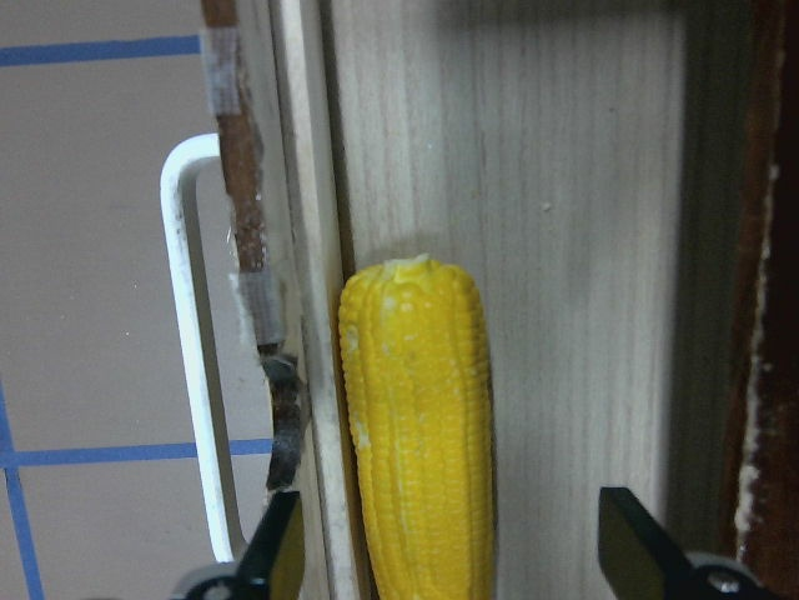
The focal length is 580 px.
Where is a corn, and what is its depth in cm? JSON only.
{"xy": [412, 328], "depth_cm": 18.8}
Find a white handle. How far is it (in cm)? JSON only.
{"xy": [184, 163], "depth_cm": 20.1}
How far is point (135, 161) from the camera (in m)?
0.336
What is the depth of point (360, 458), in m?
0.204
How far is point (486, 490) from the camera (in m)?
0.211
